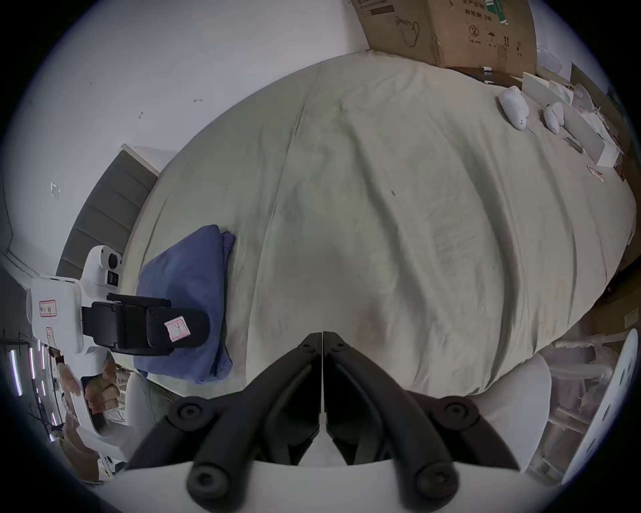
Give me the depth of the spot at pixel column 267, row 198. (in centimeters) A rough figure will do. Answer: 23 centimeters
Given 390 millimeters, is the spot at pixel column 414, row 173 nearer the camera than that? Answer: yes
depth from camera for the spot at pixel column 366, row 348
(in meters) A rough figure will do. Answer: 0.12 meters
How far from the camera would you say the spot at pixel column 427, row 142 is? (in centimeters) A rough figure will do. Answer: 17 centimeters
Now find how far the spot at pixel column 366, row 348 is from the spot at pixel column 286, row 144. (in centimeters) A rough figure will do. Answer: 30 centimeters
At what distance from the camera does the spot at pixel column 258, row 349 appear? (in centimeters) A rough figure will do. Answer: 15 centimeters
